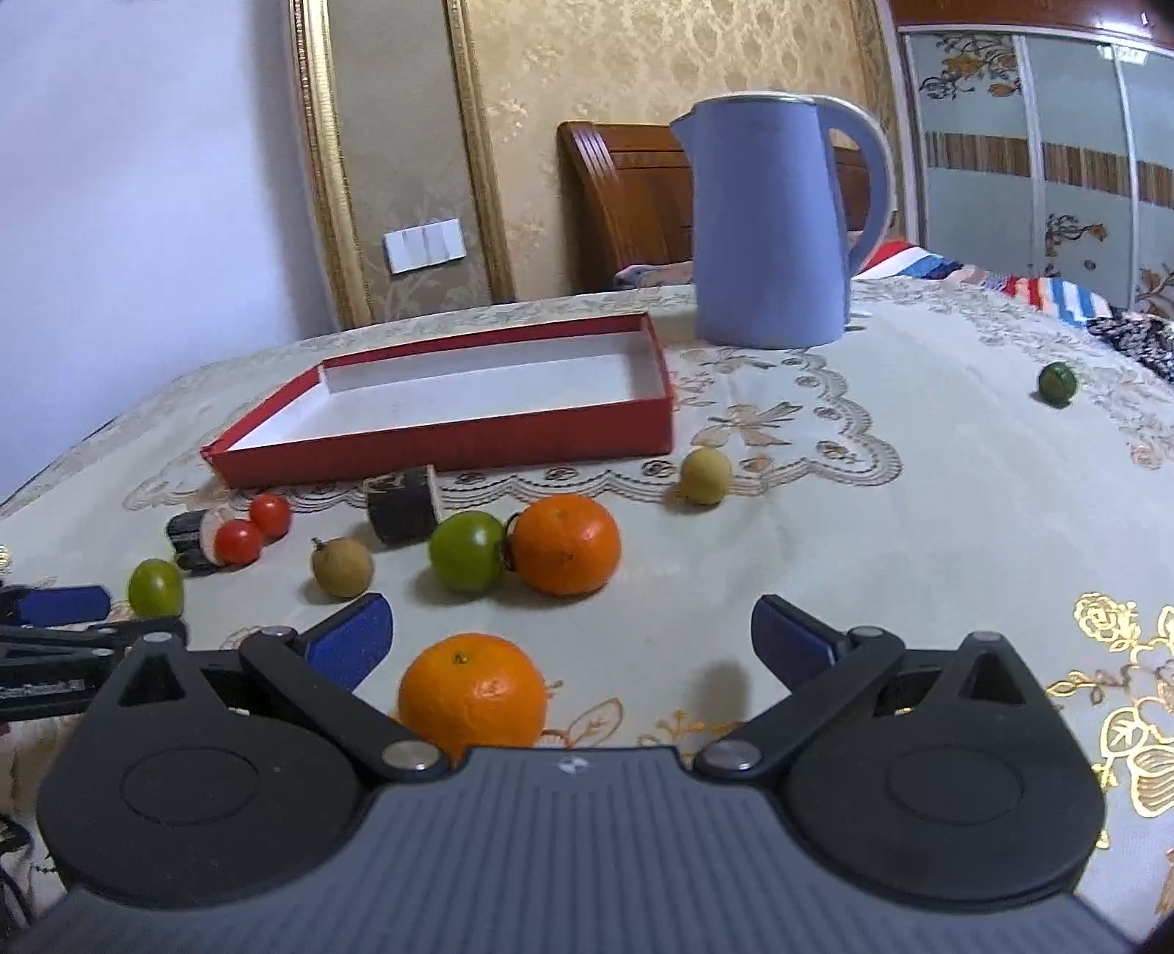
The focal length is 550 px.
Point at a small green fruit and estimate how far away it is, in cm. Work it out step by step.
Position in the image: (706, 475)
Opposite edges: (698, 503), (712, 448)
Span in the image = √((712 − 698)² + (503 − 448)²) = 57 px
Real span ≈ 2.8 cm
Distance = focal length × real span / span in the image = 550 × 2.8 / 57 = 27.0 cm
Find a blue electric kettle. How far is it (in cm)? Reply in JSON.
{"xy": [772, 260], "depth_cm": 43.1}
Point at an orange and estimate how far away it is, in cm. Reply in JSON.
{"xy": [470, 690], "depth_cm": 12.2}
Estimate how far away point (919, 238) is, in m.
2.739
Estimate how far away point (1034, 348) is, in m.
0.394
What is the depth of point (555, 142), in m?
1.242
